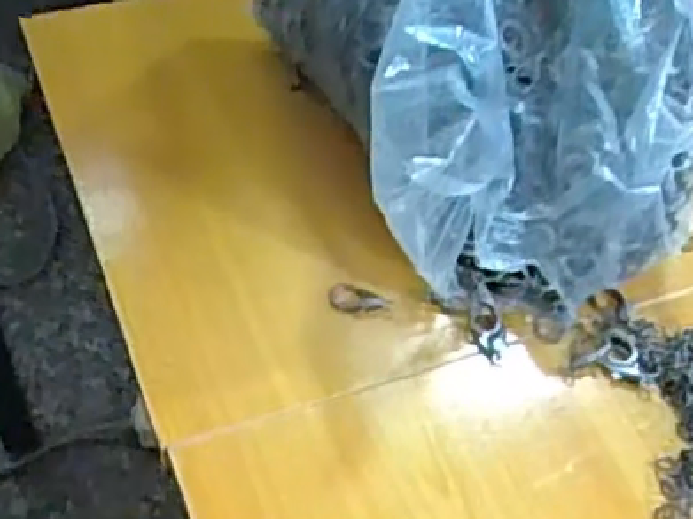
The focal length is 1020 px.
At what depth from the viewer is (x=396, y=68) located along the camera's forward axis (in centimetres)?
42.3

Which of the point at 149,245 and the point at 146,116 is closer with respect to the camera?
the point at 149,245

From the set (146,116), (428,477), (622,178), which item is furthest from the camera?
(146,116)

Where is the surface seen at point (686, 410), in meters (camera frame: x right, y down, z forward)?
(0.139, 0.061, 0.412)

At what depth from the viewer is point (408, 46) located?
0.42m

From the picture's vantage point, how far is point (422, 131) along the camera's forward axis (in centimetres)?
42.8

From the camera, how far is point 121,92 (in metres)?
0.53

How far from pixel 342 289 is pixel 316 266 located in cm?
1.7

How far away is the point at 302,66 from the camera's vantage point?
0.53m

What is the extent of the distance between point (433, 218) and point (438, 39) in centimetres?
7.8

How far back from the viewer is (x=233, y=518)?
0.37 meters

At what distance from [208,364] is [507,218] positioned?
14.2 centimetres

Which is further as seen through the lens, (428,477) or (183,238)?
(183,238)

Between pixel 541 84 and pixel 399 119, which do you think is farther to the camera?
pixel 541 84

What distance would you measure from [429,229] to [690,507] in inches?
5.84

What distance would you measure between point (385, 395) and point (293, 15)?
0.707 ft

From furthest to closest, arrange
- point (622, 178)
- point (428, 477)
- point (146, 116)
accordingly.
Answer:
point (146, 116)
point (622, 178)
point (428, 477)

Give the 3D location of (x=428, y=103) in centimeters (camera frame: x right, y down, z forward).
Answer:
(3.4, -6.5, 42.9)

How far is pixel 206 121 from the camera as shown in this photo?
532mm

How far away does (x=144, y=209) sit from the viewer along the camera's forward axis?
1.549 ft

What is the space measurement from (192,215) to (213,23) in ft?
0.51

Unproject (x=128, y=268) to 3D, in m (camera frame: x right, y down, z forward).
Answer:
(-0.095, 0.004, 0.445)

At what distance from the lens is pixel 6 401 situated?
2.942 feet
